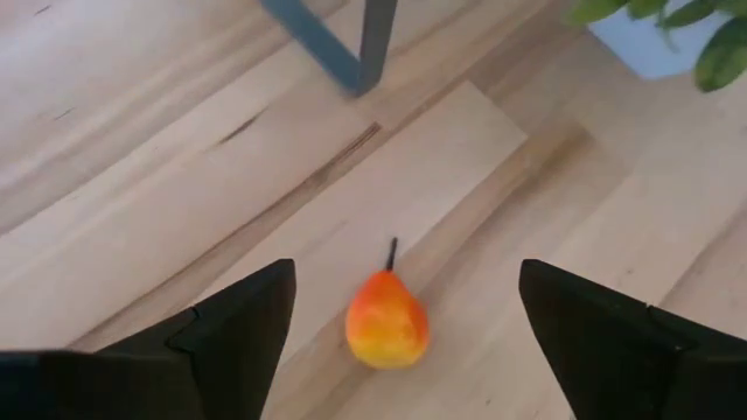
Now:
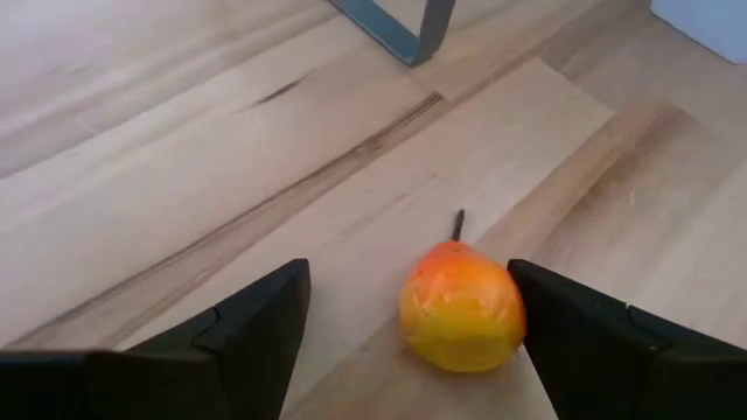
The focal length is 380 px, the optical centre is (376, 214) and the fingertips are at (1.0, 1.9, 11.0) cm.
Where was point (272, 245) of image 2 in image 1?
[241, 269]
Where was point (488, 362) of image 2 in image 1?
[403, 364]
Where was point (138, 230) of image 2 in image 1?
[139, 260]
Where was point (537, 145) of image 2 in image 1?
[455, 173]
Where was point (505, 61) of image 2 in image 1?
[441, 85]
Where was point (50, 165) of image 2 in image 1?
[59, 207]
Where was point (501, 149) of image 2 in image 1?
[426, 177]
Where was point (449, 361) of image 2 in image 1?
[376, 363]
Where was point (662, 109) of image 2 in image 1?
[568, 133]
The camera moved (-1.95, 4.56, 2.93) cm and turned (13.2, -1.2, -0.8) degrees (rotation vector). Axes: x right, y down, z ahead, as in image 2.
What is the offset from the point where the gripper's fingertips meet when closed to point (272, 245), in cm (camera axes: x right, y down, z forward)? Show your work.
In image 1: (241, 269)
Lens distortion: small
Without the rotation = (241, 269) rotated by (-13.2, 1.2, 0.8) degrees = (240, 360)
Disparity in y = 360 - 245 = 115 px
Pixels from centre = 360 - 214 = 146 px
Depth = (focal length * move down - pixels from centre * move ahead) / disparity = (380 * 4.56 - 146 * 2.93) / 115 = (1732.8 - 427.78) / 115 = 1305.02 / 115 = 11.3 cm
Right of the camera = (x - centre x) * depth / focal length = (272 - 376) * 11.3 / 380 = -3.1 cm
Down from the camera = (y - centre y) * depth / focal length = (245 - 214) * 11.3 / 380 = 0.9 cm
Offset = (right, down, depth) - fingertips = (-3.1, 0.9, 11.3) - (1.0, 1.9, 11.0) = (-4.1, -1.0, 0.3) cm
Between the fingers? maybe
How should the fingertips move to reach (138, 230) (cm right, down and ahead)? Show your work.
In image 1: (139, 260)
Lens distortion: small
Without the rotation = (139, 260) rotated by (-13.2, 1.2, 0.8) degrees = (136, 348)
Disparity in y = 348 - 230 = 118 px
Pixels from centre = 348 - 214 = 134 px
Depth = (focal length * move down - pixels from centre * move ahead) / disparity = (380 * 4.56 - 134 * 2.93) / 118 = (1732.8 - 392.62) / 118 = 1340.18 / 118 = 11.4 cm
Right of the camera = (x - centre x) * depth / focal length = (138 - 376) * 11.4 / 380 = -7.1 cm
Down from the camera = (y - centre y) * depth / focal length = (230 - 214) * 11.4 / 380 = 0.5 cm
Offset = (right, down, depth) - fingertips = (-7.1, 0.5, 11.4) - (1.0, 1.9, 11.0) = (-8.1, -1.4, 0.4) cm
Between the fingers? no
